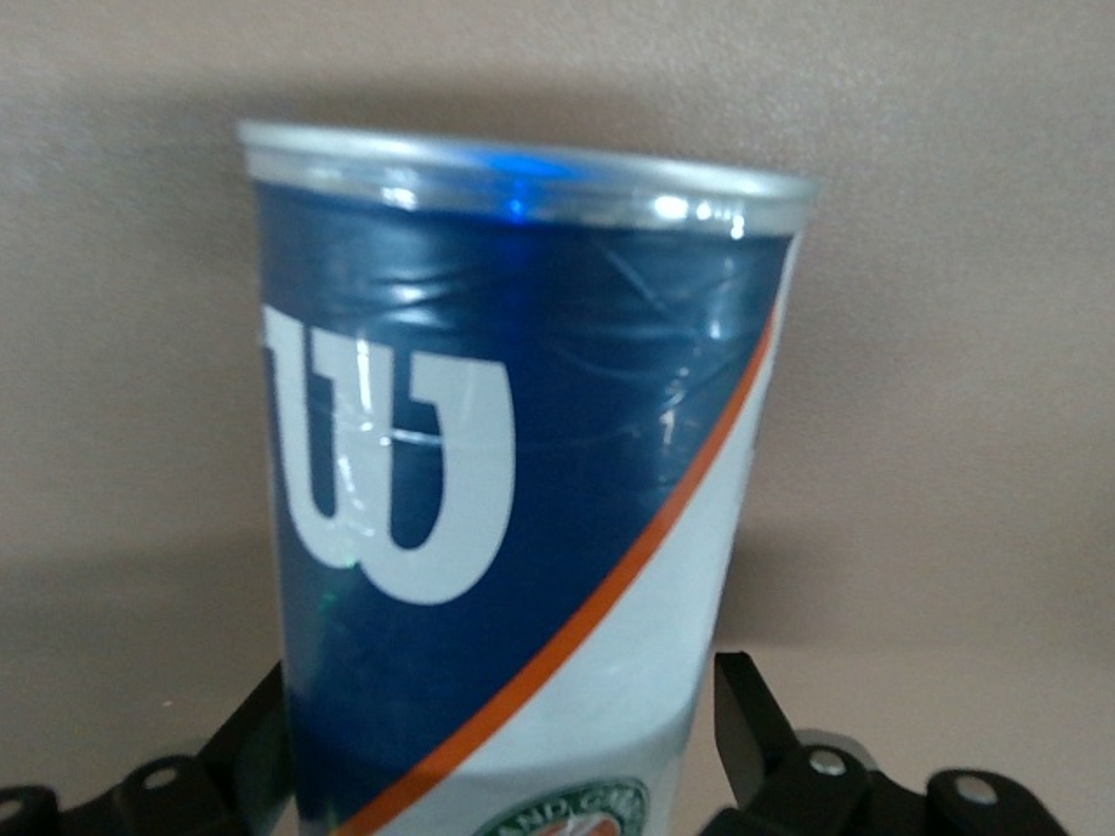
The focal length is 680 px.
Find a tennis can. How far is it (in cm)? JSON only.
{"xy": [525, 490], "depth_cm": 9.1}
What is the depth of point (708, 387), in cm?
9.9
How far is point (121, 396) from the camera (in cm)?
14.5
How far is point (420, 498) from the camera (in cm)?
9.1
